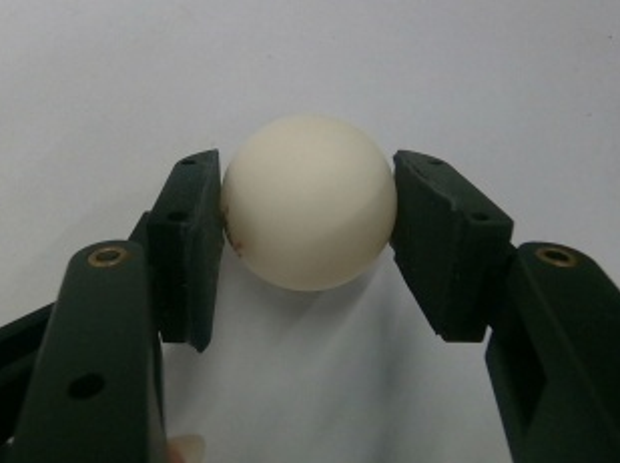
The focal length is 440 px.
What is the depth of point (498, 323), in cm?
8.0
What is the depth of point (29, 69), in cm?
12.6
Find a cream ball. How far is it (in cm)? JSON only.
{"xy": [307, 201], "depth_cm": 7.7}
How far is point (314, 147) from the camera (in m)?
0.08
